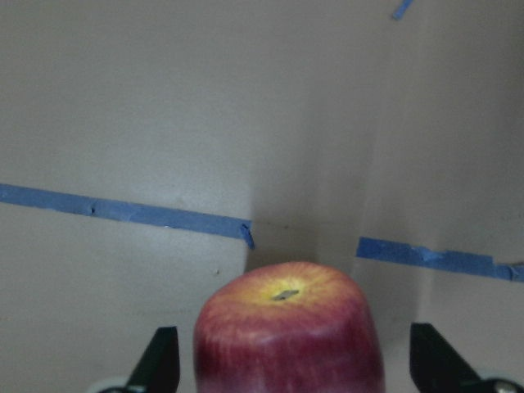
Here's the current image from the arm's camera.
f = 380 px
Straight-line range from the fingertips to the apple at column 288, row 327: 39 mm.
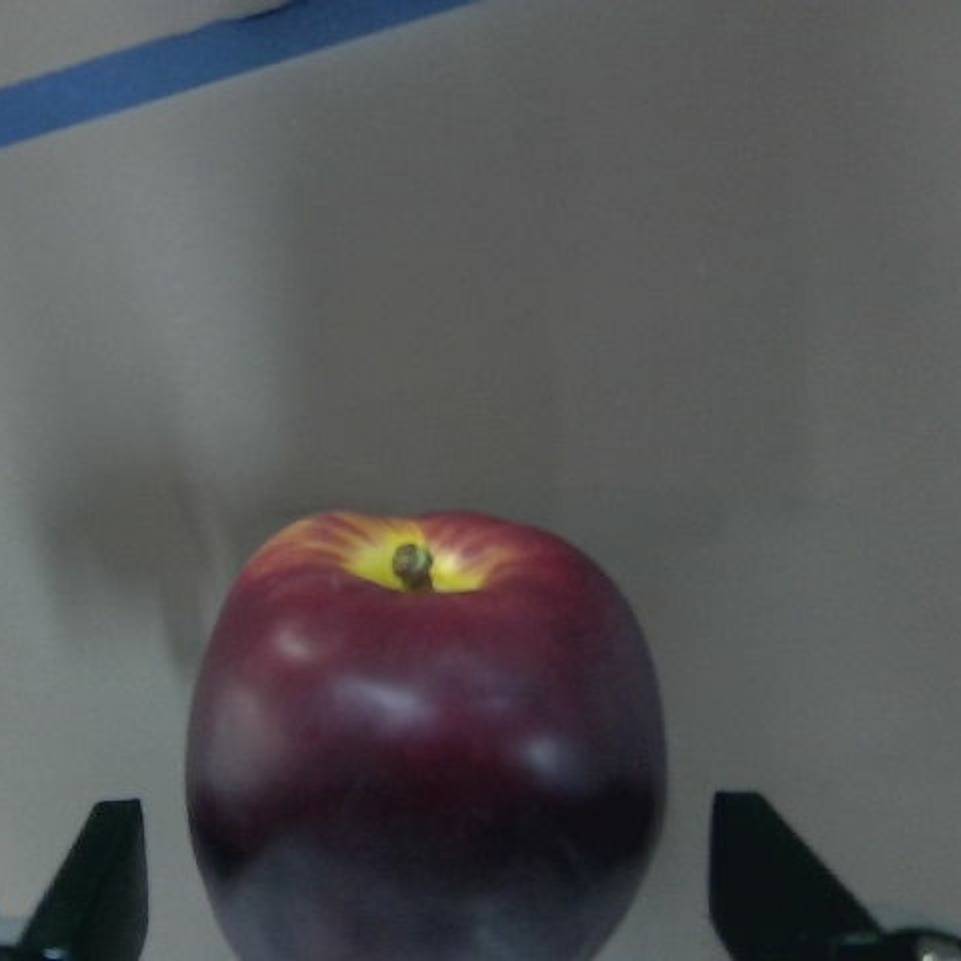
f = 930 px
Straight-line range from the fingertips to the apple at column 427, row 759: 39 mm.
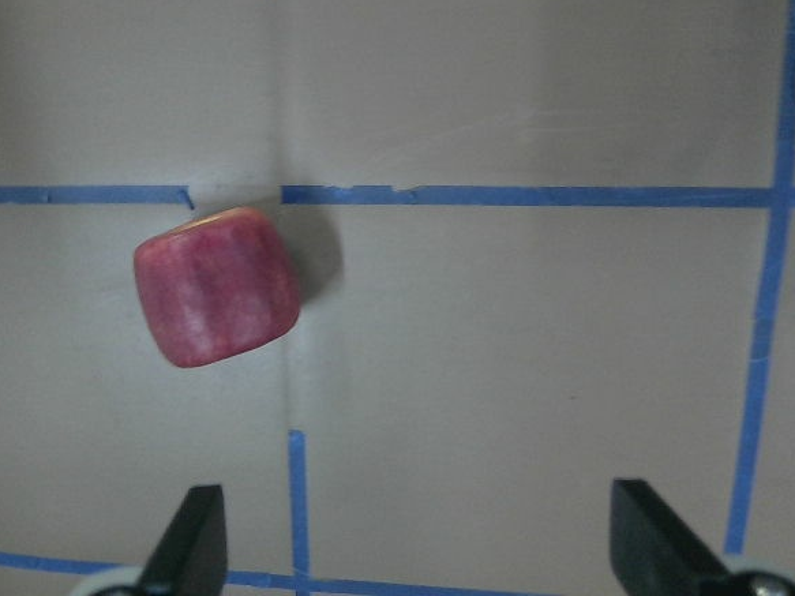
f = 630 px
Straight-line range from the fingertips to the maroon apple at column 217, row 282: 154 mm.
